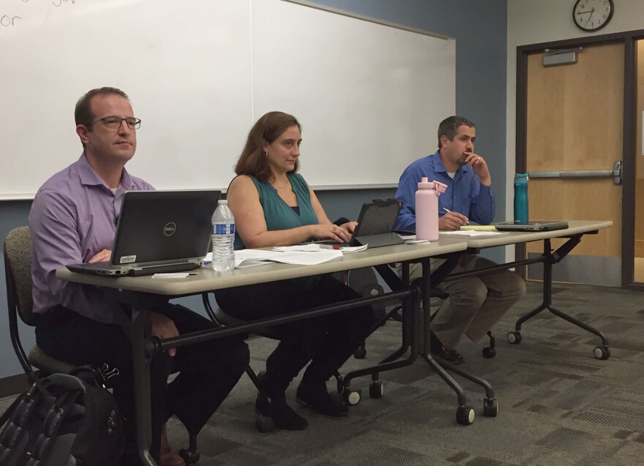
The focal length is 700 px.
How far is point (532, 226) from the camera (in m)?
2.900
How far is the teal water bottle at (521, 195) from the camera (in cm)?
295.7
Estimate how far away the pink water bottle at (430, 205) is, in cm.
250.6
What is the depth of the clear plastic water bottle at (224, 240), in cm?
174.7
